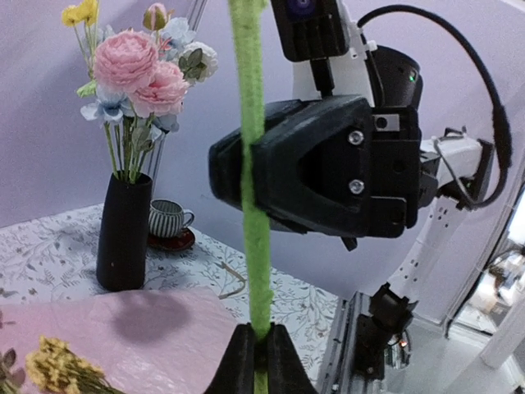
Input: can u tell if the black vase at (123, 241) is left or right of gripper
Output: Left.
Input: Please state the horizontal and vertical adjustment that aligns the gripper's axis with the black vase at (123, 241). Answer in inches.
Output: Left by 8.9 in, down by 6.5 in.
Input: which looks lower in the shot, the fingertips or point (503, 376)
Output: Point (503, 376).
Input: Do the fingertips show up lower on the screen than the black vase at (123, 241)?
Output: Yes.
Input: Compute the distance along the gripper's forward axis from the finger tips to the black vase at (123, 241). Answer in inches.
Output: 11.0 in.
